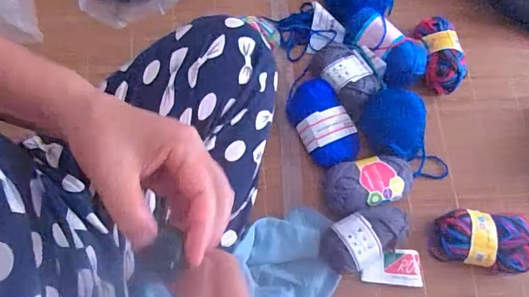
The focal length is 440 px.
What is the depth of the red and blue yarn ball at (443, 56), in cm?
60.0
